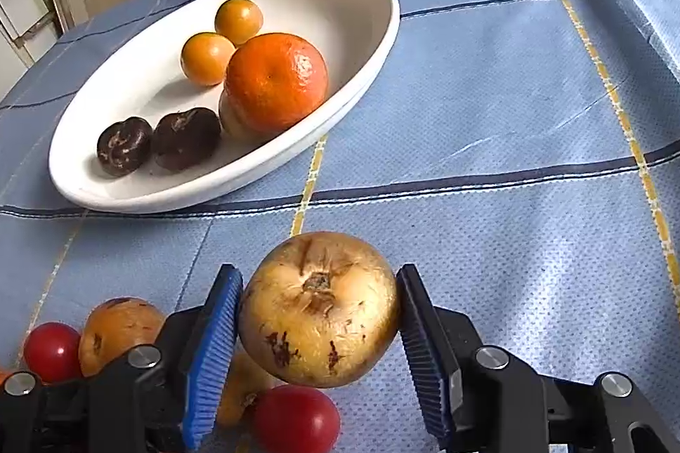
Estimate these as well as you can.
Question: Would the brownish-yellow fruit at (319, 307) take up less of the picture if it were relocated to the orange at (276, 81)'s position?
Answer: yes

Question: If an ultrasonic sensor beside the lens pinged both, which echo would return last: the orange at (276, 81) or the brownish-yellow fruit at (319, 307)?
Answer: the orange

